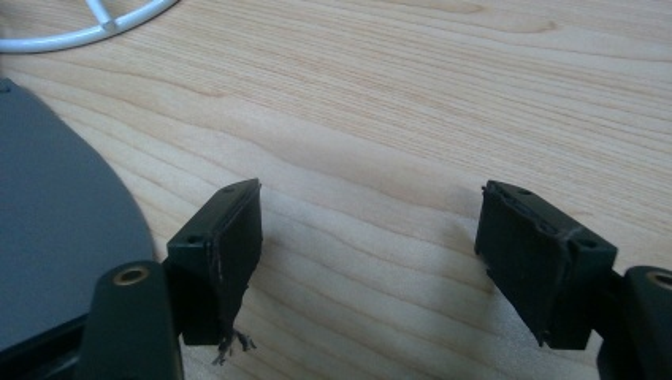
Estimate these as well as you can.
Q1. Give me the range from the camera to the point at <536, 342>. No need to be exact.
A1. About 0.09 metres.

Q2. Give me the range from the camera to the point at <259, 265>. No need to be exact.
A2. About 0.10 metres.

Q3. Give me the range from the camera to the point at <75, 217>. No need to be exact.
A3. About 0.11 metres.

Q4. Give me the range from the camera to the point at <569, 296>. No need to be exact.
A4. About 0.06 metres.

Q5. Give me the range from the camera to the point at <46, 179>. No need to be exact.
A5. About 0.12 metres.

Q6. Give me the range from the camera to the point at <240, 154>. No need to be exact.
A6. About 0.12 metres.

